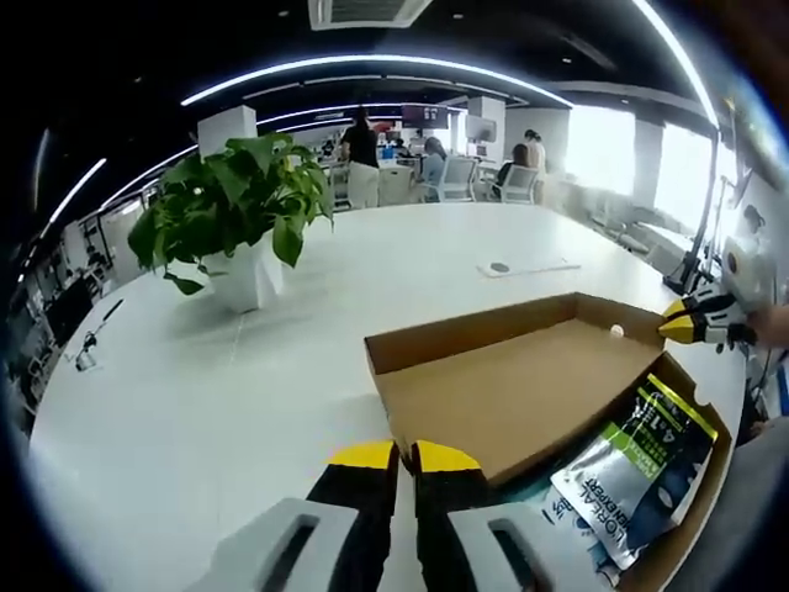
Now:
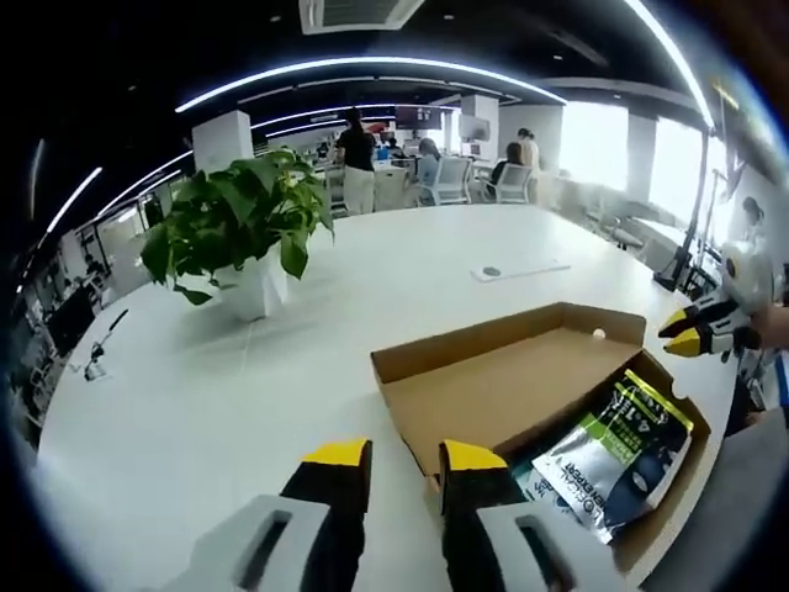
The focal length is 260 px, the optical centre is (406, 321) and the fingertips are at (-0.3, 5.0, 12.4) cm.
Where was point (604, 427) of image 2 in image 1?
[628, 437]
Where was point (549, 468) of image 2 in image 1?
[568, 484]
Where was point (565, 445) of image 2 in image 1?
[586, 459]
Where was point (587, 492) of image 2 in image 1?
[610, 511]
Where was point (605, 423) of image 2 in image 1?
[629, 433]
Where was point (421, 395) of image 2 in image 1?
[421, 388]
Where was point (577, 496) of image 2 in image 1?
[599, 516]
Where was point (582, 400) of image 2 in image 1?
[605, 408]
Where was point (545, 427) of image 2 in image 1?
[566, 439]
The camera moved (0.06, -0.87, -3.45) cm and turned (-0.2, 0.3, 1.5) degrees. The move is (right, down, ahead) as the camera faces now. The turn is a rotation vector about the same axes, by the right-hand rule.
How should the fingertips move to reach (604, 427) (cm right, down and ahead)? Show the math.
In image 1: (628, 437)
Lens distortion: too large to triangulate
Depth ≈ 18.3 cm
Right of the camera ≈ 19.3 cm
Down from the camera ≈ 10.2 cm
From the fingertips = (right, down, depth) - fingertips = (19.3, 10.2, 18.3) - (-0.3, 5.0, 12.4) = (19.6, 5.2, 5.9) cm
Would closing now pinch that exact spot? no
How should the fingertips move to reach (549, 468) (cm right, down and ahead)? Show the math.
In image 1: (568, 484)
Lens distortion: too large to triangulate
Depth ≈ 18.2 cm
Right of the camera ≈ 12.9 cm
Down from the camera ≈ 13.2 cm
From the fingertips = (right, down, depth) - fingertips = (12.9, 13.2, 18.2) - (-0.3, 5.0, 12.4) = (13.2, 8.2, 5.8) cm
Would closing now pinch that exact spot? no
